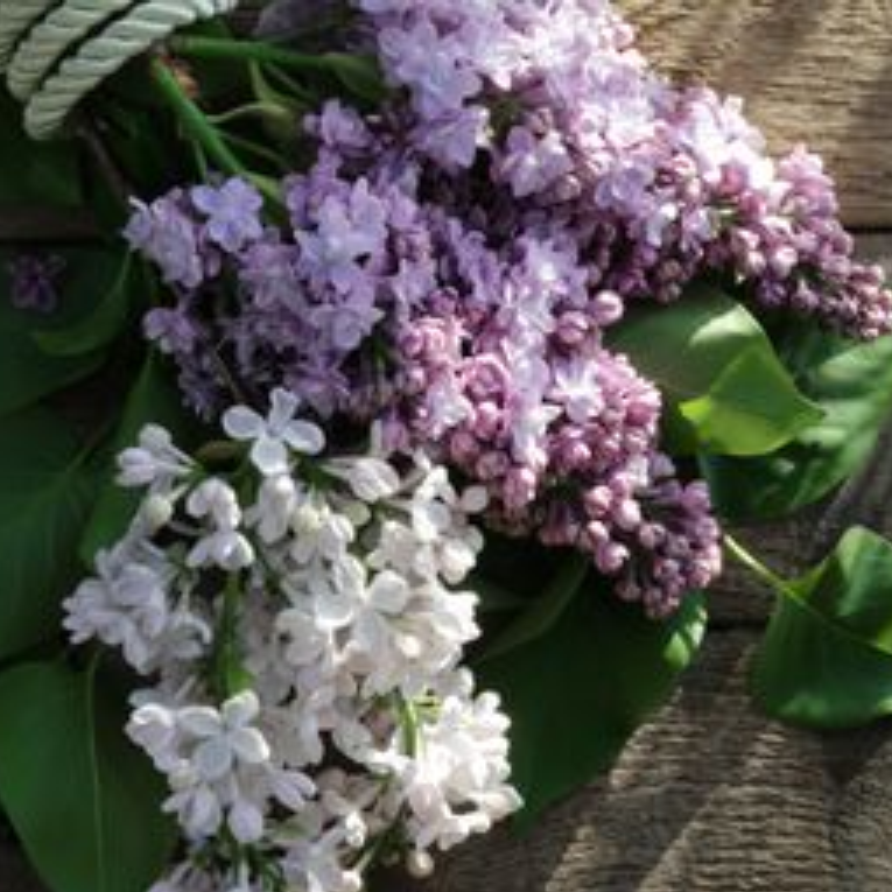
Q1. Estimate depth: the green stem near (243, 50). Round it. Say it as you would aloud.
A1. sixty-nine centimetres

